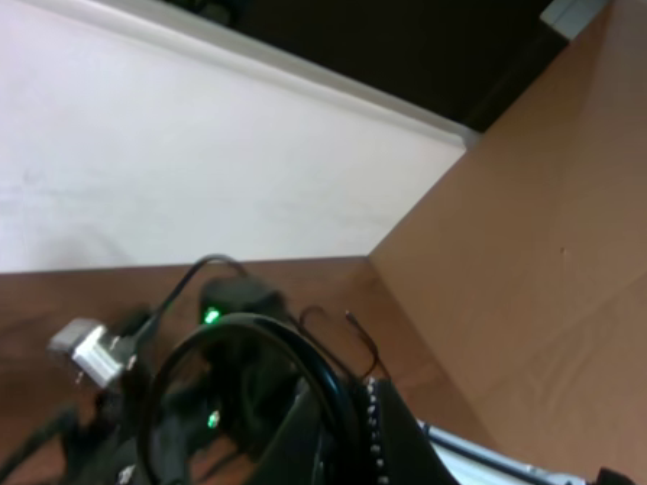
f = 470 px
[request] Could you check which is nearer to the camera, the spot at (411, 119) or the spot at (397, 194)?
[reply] the spot at (411, 119)
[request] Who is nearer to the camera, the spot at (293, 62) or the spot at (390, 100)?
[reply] the spot at (293, 62)
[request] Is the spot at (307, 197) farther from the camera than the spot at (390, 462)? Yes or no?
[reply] yes
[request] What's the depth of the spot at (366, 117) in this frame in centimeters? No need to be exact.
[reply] 74 centimetres
